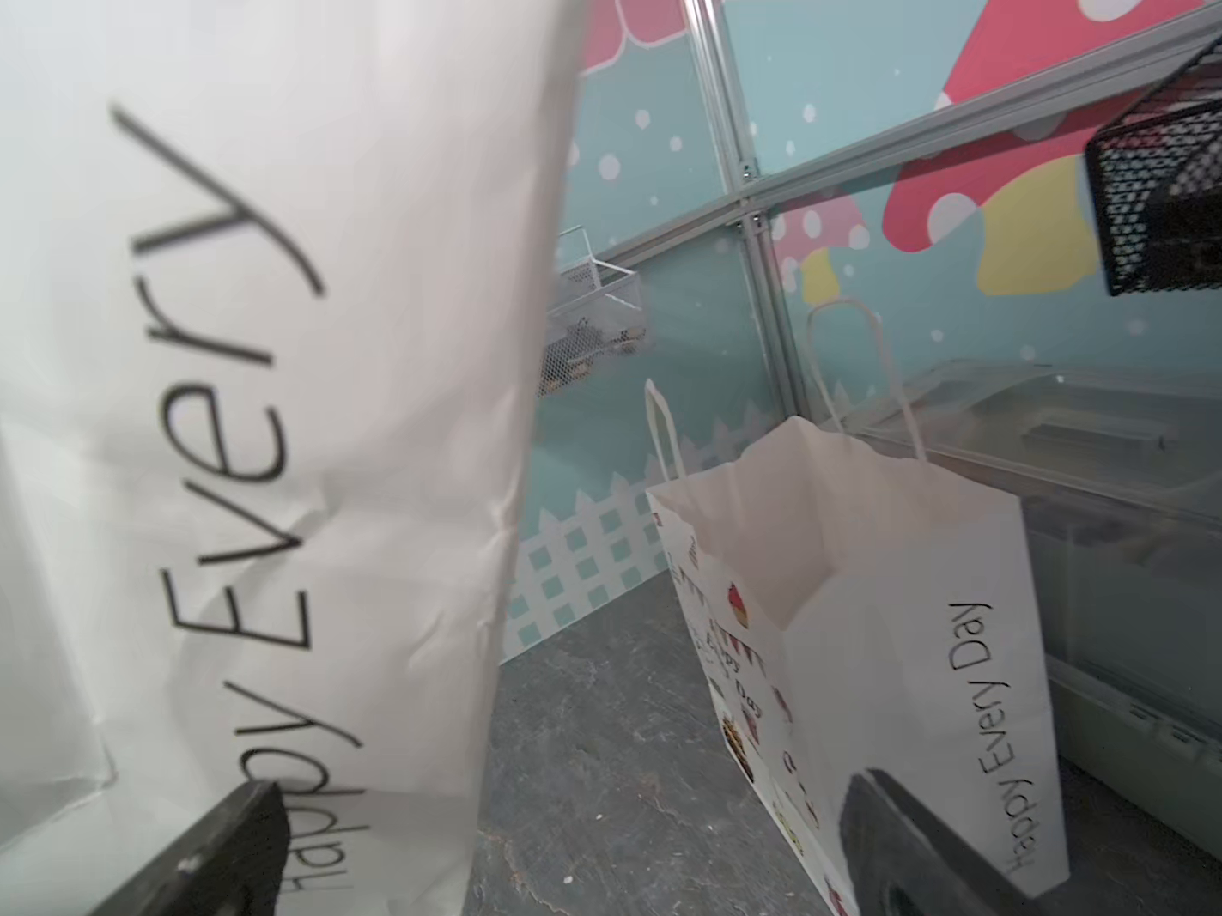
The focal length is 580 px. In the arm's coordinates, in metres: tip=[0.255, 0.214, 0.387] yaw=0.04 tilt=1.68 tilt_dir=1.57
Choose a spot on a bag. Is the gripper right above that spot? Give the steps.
Bag: pixel (147, 251)
Spot straight below the gripper: (565, 827)
Offset right in the picture ≈ -0.011 m
Offset up in the picture ≈ -0.011 m, after correcting for the viewing angle (in raw pixels, the point is above the landing spot)
Picture right, in the arm's axes = (cos(yaw), sin(yaw)) = (cos(0.04), sin(0.04)) = (0.999, 0.040)
Picture up, in the arm's axes = (-sin(yaw), cos(yaw)) = (-0.040, 0.999)
Move = offset right × picture right + offset up × picture up = -0.011 × (0.999, 0.040) + (-0.011) × (-0.040, 0.999) = (-0.011, -0.011) m
Goal = tip + move = (0.255, 0.214) + (-0.011, -0.011) = (0.244, 0.203) m
Distance to move = √((-0.011)² + (-0.011)²) = 0.016 m
Lined up (within 0.02 m)? 0.016 < 0.02, so yes
